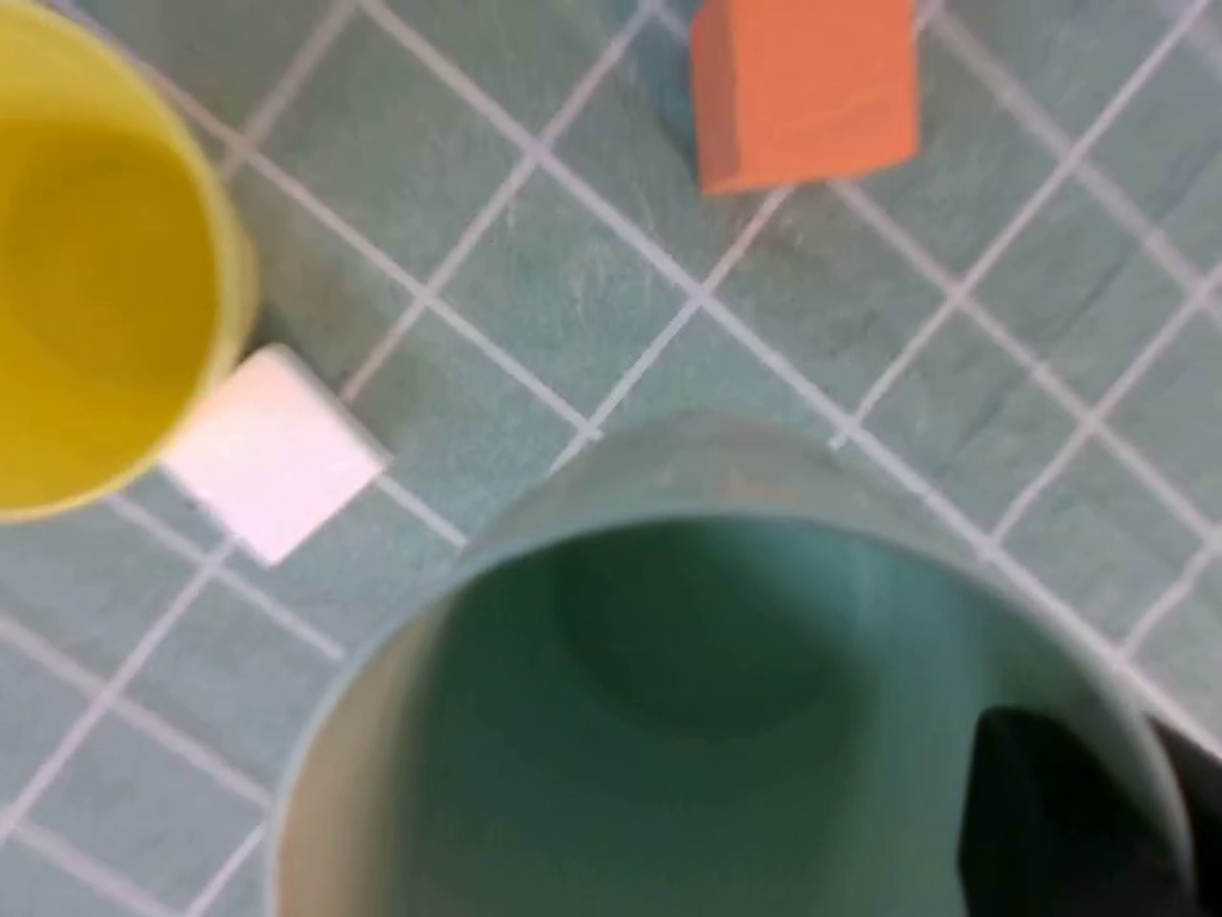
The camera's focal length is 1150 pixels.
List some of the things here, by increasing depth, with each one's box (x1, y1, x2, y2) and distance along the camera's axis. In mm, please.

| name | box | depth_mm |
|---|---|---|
| orange block | [691, 0, 918, 195] | 226 |
| white cube | [160, 346, 388, 565] | 237 |
| yellow cup | [0, 0, 258, 522] | 247 |

